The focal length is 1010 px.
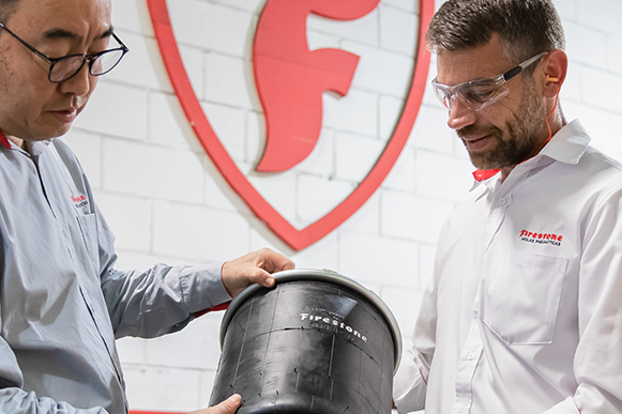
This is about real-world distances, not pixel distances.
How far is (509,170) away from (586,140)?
0.17 metres

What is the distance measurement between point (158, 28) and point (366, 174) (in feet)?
3.03

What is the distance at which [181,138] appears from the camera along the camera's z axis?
3.48 m

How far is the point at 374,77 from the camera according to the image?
154 inches

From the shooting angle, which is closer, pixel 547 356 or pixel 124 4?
pixel 547 356

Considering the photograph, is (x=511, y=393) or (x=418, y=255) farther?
(x=418, y=255)

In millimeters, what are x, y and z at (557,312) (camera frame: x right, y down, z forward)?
(424, 182, 1709)

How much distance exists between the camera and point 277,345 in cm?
160

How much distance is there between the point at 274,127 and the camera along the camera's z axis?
363 cm

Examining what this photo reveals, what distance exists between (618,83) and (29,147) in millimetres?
3388

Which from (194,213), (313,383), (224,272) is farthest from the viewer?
(194,213)

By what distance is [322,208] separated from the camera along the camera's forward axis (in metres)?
3.70

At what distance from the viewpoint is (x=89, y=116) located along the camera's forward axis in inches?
131

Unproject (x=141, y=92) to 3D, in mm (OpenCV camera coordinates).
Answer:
(-556, -378, 3438)

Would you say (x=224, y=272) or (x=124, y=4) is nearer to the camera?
(x=224, y=272)

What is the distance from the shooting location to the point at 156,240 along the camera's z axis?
337 cm

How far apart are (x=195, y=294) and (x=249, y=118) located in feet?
5.57

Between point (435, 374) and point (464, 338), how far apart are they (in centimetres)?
11

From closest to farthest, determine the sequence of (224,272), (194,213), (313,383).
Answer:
(313,383) < (224,272) < (194,213)

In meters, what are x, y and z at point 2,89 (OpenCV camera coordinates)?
(-0.48, -0.18, 1.63)

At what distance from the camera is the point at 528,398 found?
5.59 feet

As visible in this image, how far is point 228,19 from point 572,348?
88.9 inches

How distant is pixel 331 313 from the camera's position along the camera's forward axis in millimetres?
1664
